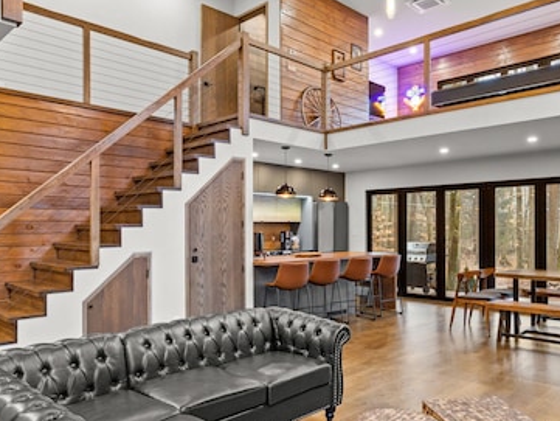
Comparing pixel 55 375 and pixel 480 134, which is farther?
pixel 480 134

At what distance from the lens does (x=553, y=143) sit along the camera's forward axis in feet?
22.0

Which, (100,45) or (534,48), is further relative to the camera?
(534,48)

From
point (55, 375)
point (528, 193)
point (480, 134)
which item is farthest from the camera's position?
point (528, 193)

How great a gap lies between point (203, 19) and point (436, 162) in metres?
4.80

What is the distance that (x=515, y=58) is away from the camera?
895 centimetres

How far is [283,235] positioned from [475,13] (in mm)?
5388

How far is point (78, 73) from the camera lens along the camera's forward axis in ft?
22.4

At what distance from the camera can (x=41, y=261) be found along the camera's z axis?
17.6 ft

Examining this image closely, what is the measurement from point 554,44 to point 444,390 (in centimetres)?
742

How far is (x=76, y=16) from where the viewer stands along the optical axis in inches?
273

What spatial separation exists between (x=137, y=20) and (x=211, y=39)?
1356mm

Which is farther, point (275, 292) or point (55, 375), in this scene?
point (275, 292)

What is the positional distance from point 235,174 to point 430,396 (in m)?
3.34

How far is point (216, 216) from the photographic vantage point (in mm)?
5519

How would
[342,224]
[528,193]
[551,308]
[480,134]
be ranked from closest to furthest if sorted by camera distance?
[551,308]
[480,134]
[528,193]
[342,224]

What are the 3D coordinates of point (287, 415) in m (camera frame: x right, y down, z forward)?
(0.05, 1.27, 2.84)

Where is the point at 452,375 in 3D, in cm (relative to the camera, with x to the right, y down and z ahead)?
(158, 151, 413)

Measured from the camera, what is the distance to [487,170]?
8013 mm

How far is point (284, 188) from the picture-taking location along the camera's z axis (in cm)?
721

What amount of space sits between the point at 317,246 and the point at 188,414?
7.04 m

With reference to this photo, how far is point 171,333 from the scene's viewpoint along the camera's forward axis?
300cm

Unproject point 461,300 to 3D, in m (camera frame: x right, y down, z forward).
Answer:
(2.37, 1.18, 5.94)
